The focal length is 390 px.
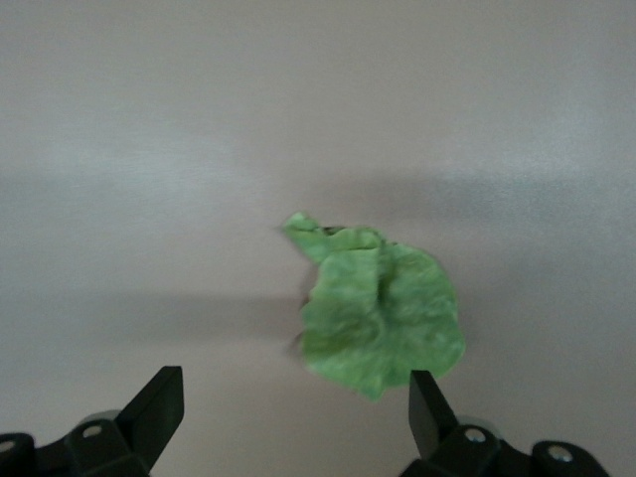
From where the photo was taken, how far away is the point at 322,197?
9.84 inches

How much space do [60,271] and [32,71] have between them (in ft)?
0.409

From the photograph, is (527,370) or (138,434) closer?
(138,434)

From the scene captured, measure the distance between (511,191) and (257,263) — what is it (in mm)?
174

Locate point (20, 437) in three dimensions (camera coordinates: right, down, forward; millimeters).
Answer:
(-79, 51, 100)

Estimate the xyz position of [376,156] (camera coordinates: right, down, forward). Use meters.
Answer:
(0.035, -0.055, 0.248)

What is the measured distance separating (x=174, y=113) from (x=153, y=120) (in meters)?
0.014

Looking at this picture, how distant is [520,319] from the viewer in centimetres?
26.4

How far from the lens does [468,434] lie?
4.11 inches

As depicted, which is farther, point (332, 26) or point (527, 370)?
point (527, 370)

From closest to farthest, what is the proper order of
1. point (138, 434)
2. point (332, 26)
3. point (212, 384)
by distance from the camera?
point (138, 434), point (332, 26), point (212, 384)

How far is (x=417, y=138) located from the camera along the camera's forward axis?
0.247m

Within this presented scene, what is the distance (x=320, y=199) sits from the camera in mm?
250

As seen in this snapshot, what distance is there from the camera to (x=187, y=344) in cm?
25.8

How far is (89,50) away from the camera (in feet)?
0.763

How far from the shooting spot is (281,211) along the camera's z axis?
0.820 ft

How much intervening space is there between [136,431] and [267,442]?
17.6 centimetres

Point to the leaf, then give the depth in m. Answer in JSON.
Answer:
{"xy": [380, 313], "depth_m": 0.252}
